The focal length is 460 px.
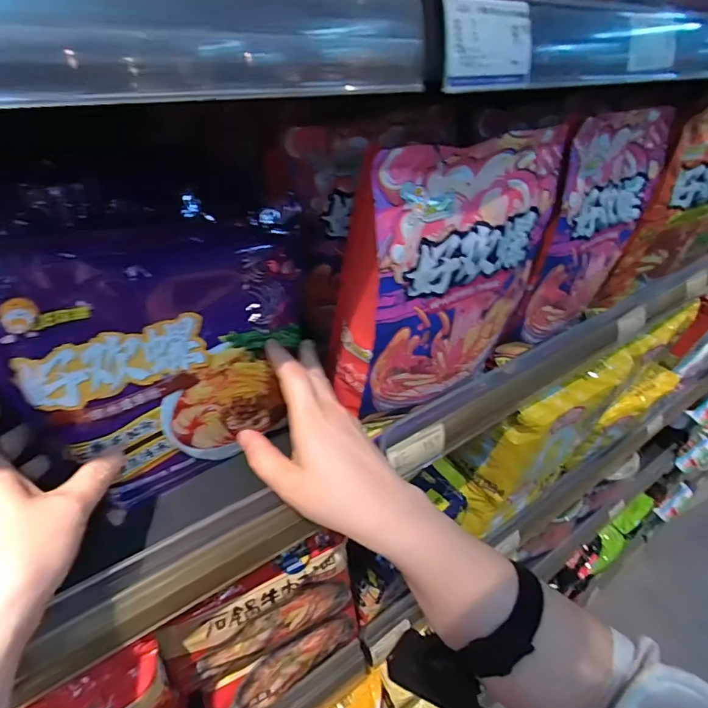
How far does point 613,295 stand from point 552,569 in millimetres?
951

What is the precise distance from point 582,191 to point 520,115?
0.360 ft

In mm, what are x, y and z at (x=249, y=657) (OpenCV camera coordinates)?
(-98, 286, 432)

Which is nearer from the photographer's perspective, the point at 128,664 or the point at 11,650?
the point at 11,650

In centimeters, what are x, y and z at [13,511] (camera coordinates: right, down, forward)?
(-17.5, 8.1, 23.6)

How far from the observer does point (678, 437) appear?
5.417 ft

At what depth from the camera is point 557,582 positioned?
1273mm

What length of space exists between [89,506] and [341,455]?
0.15 meters

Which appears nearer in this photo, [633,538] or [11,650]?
[11,650]

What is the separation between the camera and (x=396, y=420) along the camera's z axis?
0.42m

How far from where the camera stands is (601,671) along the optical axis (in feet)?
0.98

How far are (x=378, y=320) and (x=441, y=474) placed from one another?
411 mm

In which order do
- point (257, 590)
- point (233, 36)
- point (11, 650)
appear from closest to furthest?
point (233, 36), point (11, 650), point (257, 590)

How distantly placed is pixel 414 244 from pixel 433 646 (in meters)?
0.28

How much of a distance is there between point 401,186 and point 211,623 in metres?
0.37

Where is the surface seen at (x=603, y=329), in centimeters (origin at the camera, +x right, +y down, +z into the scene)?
(33.0, -3.2, 60.8)

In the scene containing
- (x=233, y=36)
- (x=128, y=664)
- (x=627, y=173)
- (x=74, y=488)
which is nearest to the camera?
(x=233, y=36)

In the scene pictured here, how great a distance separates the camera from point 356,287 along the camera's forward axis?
0.33 metres

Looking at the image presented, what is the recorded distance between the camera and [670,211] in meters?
0.50

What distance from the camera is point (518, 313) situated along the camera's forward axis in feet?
1.48

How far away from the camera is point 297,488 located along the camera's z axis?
0.984ft

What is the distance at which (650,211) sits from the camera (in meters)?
0.49

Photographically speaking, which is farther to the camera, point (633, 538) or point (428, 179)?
point (633, 538)
